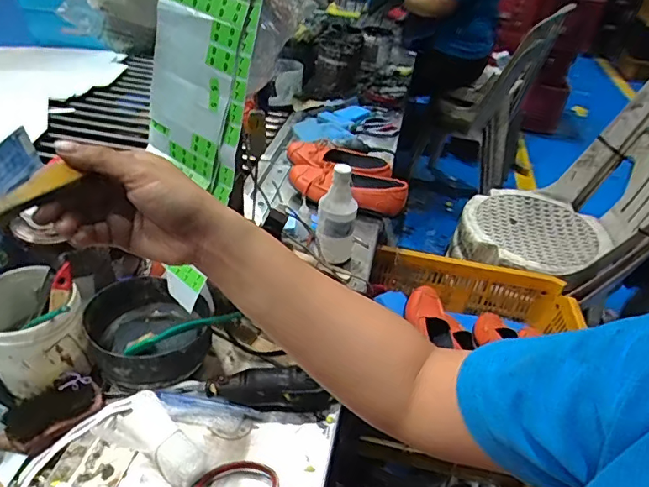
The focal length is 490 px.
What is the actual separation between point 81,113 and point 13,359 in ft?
3.06

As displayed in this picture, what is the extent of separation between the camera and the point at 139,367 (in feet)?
1.97

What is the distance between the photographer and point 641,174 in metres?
1.35

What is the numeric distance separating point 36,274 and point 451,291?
2.857 feet

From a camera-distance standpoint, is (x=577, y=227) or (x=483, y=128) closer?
(x=577, y=227)

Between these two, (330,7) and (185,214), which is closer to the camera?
(185,214)

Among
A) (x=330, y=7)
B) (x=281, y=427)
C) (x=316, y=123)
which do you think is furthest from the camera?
(x=330, y=7)

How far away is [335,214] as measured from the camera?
2.734 ft

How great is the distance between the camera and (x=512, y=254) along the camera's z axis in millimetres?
1232

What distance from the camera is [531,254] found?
129.0 cm

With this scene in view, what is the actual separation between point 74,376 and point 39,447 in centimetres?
8.6

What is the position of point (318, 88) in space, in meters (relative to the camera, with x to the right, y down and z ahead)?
(-0.019, -0.476, 1.494)

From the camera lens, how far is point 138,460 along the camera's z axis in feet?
1.90

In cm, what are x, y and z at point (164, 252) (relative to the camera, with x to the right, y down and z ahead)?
(-11.0, 0.6, 33.5)

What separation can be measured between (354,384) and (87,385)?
41.1 cm

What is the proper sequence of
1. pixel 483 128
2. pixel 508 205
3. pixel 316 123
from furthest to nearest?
pixel 483 128, pixel 508 205, pixel 316 123

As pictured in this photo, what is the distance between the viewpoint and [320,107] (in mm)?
1449

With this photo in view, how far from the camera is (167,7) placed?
445 millimetres

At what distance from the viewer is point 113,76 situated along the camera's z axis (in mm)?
1445

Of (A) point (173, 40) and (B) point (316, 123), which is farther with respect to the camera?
(B) point (316, 123)

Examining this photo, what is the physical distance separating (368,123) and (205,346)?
94.2 cm

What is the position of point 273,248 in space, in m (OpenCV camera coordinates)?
(-0.037, 0.003, 0.354)

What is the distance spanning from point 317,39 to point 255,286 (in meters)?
1.32
